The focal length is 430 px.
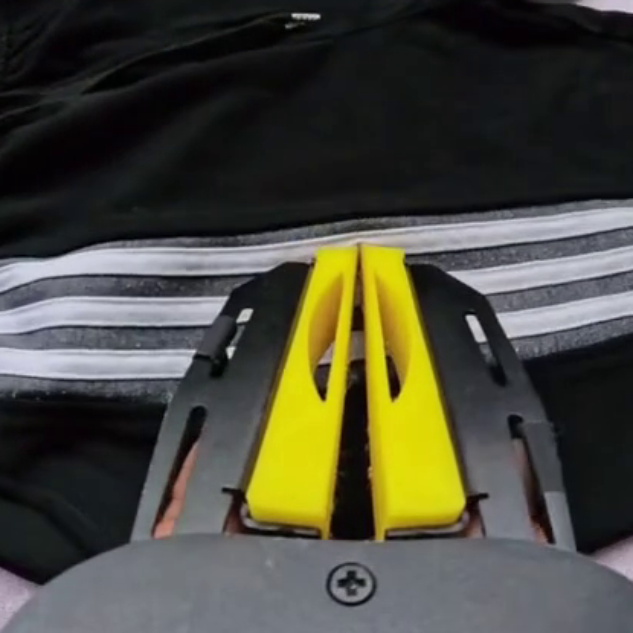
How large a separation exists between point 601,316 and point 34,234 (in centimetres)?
26.5

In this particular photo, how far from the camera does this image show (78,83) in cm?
21.4

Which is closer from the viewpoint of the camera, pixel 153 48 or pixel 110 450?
pixel 110 450

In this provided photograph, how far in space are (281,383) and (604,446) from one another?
144mm

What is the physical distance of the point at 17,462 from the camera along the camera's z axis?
0.153m

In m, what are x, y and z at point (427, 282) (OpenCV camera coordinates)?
(0.029, -0.008, 0.108)

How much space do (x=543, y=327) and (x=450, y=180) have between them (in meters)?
0.079

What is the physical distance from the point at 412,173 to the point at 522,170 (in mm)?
57

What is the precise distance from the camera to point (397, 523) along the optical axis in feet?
0.214

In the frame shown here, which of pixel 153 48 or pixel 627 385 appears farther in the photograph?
pixel 153 48

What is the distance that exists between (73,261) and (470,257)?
0.175 metres

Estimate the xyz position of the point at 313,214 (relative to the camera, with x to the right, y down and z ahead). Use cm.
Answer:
(-0.2, -4.5, 18.5)

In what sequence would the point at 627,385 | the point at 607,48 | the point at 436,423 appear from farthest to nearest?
the point at 607,48 > the point at 627,385 > the point at 436,423

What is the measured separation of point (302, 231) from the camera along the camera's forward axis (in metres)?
0.183

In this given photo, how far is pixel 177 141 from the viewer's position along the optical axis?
194mm

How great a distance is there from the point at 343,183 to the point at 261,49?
0.104 m

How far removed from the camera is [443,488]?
67 millimetres

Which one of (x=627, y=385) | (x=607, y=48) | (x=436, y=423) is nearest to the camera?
(x=436, y=423)

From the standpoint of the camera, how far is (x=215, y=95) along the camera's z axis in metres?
0.201

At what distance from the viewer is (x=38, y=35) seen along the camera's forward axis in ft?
0.710

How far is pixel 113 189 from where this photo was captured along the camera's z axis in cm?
18.6

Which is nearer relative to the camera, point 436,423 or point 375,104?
point 436,423

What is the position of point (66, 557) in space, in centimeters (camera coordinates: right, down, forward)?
(-9.9, 9.8, 14.1)
